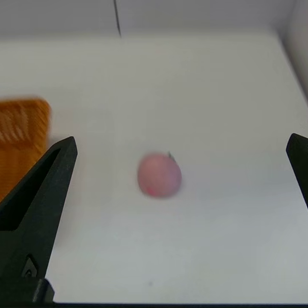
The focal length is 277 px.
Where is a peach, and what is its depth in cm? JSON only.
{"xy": [159, 175], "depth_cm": 37.8}
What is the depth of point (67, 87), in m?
0.553
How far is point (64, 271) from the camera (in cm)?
35.0
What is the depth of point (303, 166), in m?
0.110
